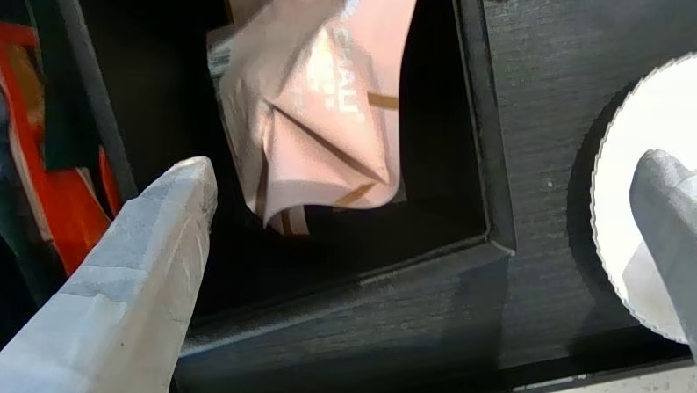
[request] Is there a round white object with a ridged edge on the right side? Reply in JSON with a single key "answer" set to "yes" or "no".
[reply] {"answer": "yes"}
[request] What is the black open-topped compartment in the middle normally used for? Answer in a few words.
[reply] Holding or sorting small items
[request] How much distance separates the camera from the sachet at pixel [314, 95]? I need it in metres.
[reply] Around 0.125 meters.
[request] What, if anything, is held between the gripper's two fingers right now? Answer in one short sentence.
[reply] Nothing is held between the gripper's two fingers.
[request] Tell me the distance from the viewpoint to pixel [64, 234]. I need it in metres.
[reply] Around 0.117 meters.
